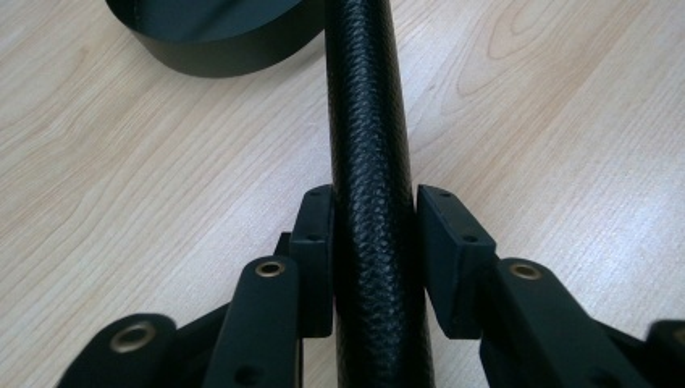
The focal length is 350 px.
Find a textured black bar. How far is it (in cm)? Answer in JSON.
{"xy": [383, 348], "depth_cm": 8.0}
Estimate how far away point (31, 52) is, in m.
0.24
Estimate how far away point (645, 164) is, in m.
0.17
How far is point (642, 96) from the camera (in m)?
0.18
